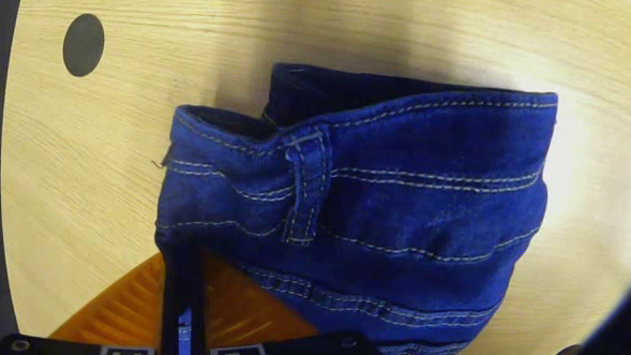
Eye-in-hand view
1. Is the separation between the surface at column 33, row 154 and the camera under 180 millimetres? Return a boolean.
False
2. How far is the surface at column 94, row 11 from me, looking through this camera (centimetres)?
~19.5 centimetres.
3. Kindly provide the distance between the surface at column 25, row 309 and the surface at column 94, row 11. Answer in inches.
~18.4 inches.
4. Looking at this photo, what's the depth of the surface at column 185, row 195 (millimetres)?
~155 millimetres.
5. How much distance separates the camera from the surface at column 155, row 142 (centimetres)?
~20.3 centimetres.
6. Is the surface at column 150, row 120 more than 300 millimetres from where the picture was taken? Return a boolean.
False
